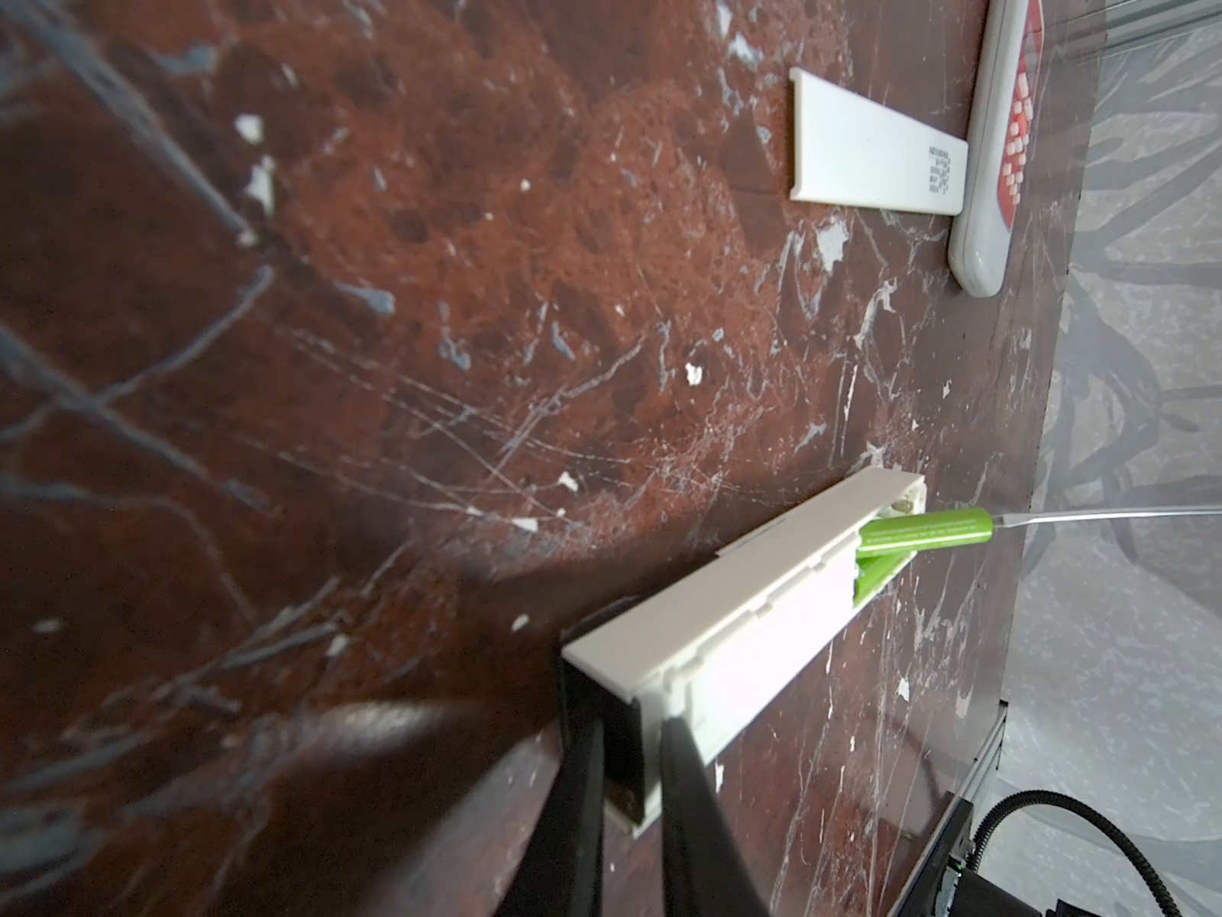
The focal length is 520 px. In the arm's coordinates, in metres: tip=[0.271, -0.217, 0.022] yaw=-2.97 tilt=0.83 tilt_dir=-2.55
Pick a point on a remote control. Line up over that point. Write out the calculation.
Remote control: at (735, 635)
Spot straight below the gripper: (628, 754)
Gap right in the picture ≈ 0.026 m
Gap up in the picture ≈ 0.015 m
Picture right, in the arm's axes = (cos(yaw), sin(yaw)) = (cos(-2.97), sin(-2.97)) = (-0.985, -0.171)
Picture up, in the arm's axes = (-sin(yaw), cos(yaw)) = (0.171, -0.985)
Move = gap right * picture right + gap up * picture up = 0.026 * (-0.985, -0.171) + 0.015 * (0.171, -0.985) = (-0.023, -0.019) m
Target = tip + move = (0.271, -0.217) + (-0.023, -0.019) = (0.248, -0.236) m
Distance to move = sqrt((-0.023)^2 + (-0.019)^2) = 0.030 m
Lined up before moving (within 0.02 m)? 0.030 >= 0.02, so no
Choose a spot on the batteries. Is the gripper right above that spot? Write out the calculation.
Batteries: at (926, 529)
Spot straight below the gripper: (628, 754)
Gap right in the picture ≈ 0.116 m
Gap up in the picture ≈ 0.018 m
Picture right, in the arm's axes = (cos(yaw), sin(yaw)) = (cos(-2.97), sin(-2.97)) = (-0.985, -0.171)
Picture up, in the arm's axes = (-sin(yaw), cos(yaw)) = (0.171, -0.985)
Move = gap right * picture right + gap up * picture up = 0.116 * (-0.985, -0.171) + 0.018 * (0.171, -0.985) = (-0.111, -0.038) m
Target = tip + move = (0.271, -0.217) + (-0.111, -0.038) = (0.160, -0.255) m
Distance to move = sqrt((-0.111)^2 + (-0.038)^2) = 0.117 m
Lined up (within 0.02 m)? 0.117 >= 0.02, so no
